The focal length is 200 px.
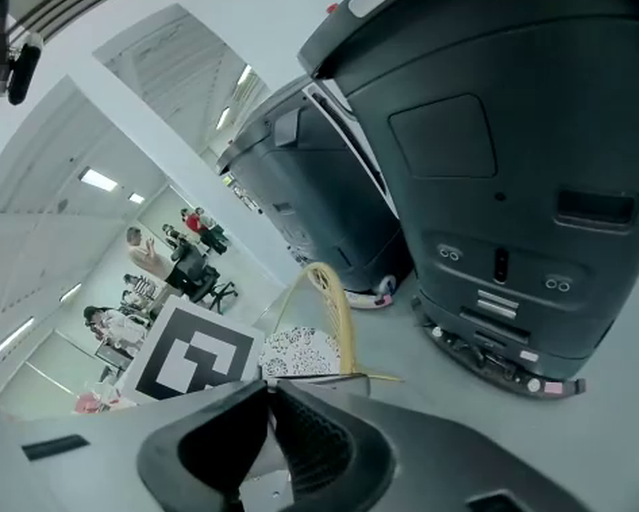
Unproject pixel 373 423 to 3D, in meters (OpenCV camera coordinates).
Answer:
(0.022, 0.058, 0.059)

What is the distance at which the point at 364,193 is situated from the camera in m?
0.876

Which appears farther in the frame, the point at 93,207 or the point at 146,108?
the point at 93,207

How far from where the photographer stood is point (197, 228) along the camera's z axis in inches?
177.55

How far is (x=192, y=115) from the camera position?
351.2cm

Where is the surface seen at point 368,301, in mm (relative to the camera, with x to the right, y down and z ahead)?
(255, 231, 1048)

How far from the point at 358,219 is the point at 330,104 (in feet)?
1.547

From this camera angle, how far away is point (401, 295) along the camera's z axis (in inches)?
41.34

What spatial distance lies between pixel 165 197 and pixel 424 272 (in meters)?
6.327

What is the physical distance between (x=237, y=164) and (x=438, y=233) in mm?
774

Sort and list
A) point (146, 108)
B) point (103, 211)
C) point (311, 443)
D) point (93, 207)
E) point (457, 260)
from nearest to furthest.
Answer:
point (311, 443)
point (457, 260)
point (146, 108)
point (93, 207)
point (103, 211)

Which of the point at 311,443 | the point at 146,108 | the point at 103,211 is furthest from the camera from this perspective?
the point at 103,211

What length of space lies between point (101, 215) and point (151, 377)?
5503 mm

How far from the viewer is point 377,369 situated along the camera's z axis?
844mm

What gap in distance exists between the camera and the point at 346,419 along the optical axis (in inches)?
2.47

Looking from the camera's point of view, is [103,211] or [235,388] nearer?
[235,388]

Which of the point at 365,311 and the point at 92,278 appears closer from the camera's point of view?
the point at 365,311

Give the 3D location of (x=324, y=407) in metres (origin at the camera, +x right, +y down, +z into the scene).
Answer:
(0.005, 0.061, 0.071)

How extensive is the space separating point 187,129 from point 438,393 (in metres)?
5.833

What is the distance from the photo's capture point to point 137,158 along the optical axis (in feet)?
9.288

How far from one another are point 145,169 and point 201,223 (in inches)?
74.13

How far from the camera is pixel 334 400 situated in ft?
0.255

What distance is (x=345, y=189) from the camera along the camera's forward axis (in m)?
0.828
